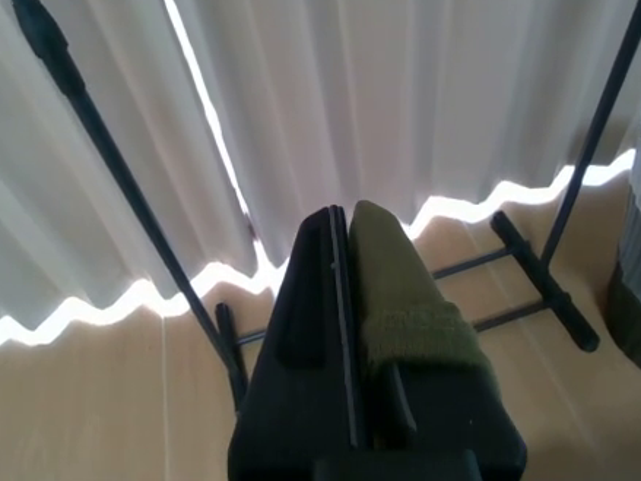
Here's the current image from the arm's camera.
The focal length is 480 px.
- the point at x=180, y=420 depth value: 102.6 cm
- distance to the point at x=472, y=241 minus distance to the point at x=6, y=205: 28.1 cm
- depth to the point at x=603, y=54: 98.0 cm
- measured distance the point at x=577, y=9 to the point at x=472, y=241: 55.1 cm
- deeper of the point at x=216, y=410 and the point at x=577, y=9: the point at x=216, y=410
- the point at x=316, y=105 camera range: 89.6 cm
